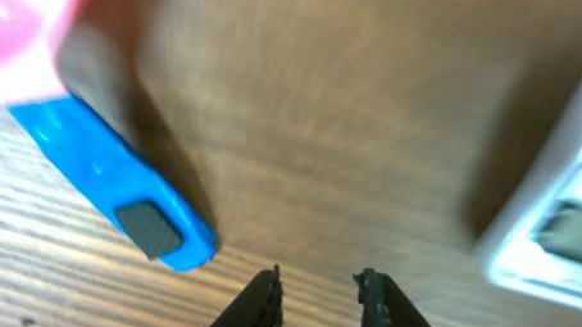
If the robot grabbed at the view's centre and missed the blue handle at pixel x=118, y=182, which way should the next attempt move, right or left?
Left
Relative to the blue handle, is steering to the right a move toward or away from it?
Away from
